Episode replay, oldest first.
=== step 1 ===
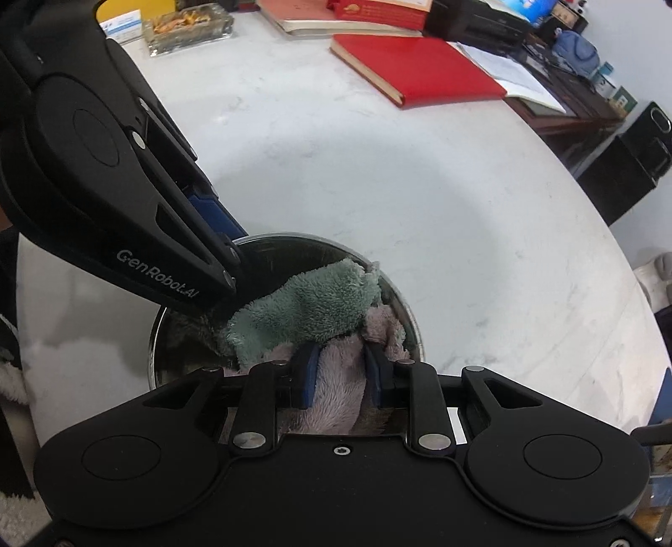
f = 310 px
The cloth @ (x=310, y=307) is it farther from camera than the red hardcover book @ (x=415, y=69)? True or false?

false

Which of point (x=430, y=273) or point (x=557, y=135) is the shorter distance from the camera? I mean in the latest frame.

point (x=430, y=273)

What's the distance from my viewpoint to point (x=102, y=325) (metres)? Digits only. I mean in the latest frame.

0.179

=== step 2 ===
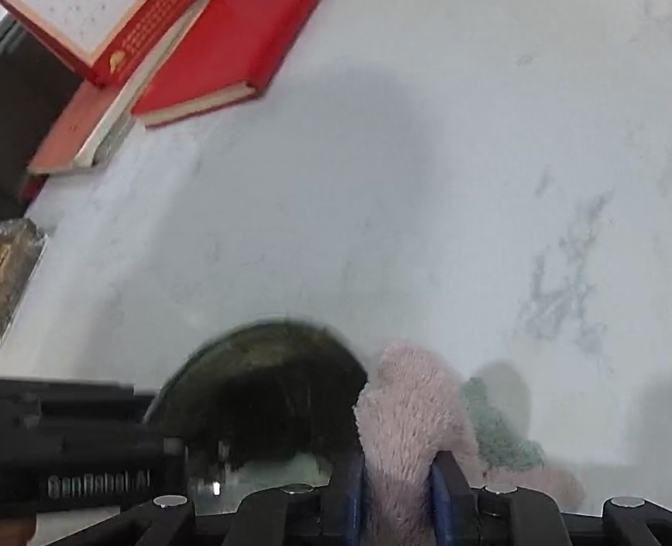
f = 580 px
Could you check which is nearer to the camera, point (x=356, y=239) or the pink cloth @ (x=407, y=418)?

pink cloth @ (x=407, y=418)

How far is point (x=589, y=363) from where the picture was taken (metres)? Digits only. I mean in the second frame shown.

0.202

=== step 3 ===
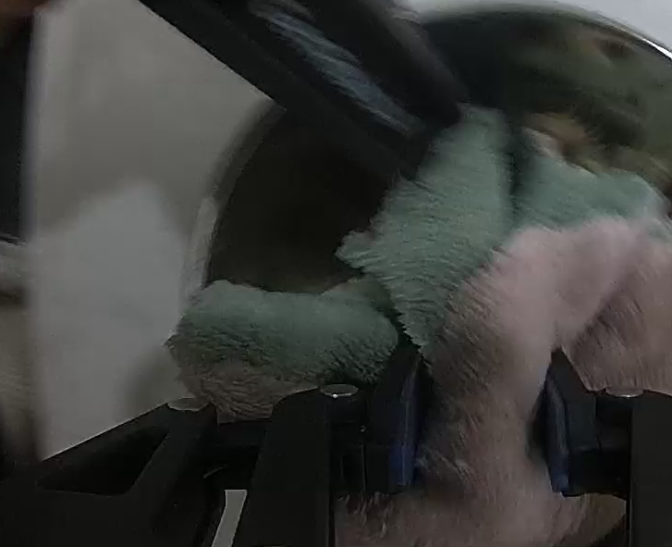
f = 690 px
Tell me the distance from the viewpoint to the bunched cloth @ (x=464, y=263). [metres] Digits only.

0.120

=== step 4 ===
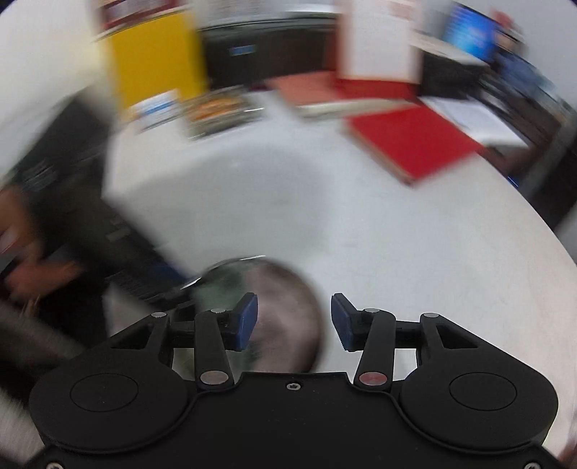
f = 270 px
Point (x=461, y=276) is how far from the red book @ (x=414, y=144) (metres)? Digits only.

0.243

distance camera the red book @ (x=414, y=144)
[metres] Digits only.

0.406

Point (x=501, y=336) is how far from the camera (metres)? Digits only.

0.232

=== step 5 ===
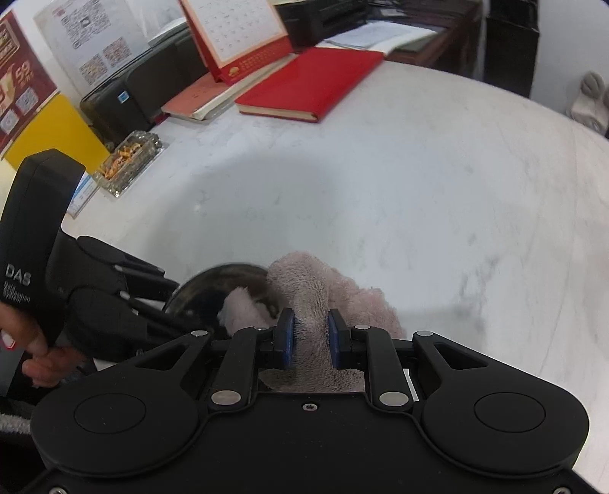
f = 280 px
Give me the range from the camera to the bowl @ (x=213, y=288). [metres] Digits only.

0.197

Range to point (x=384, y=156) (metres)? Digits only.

0.308

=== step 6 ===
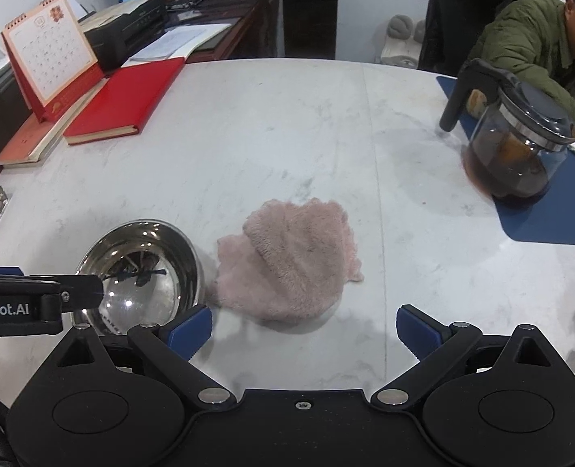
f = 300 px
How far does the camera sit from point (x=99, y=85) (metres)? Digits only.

0.521

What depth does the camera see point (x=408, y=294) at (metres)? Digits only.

0.260

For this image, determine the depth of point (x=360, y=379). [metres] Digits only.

0.223

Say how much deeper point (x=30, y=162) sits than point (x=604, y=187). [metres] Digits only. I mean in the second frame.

0.437

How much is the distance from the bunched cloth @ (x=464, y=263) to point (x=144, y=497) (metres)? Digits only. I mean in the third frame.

0.070

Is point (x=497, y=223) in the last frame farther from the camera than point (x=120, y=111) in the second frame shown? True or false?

false

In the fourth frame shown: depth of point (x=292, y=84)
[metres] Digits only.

0.511

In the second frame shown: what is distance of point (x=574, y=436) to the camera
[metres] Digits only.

0.191

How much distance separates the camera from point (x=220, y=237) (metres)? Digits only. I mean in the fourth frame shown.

0.318

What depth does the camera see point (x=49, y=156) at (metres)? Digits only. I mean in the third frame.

0.315

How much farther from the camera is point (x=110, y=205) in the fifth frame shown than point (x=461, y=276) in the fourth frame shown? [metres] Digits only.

0.143

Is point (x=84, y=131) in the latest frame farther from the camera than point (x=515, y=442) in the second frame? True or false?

true

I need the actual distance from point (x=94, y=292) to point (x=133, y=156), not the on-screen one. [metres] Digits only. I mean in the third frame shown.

0.063

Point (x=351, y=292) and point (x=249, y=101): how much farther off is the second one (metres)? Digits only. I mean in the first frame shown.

0.164

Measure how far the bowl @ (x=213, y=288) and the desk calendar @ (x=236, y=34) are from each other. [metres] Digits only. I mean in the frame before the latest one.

0.496

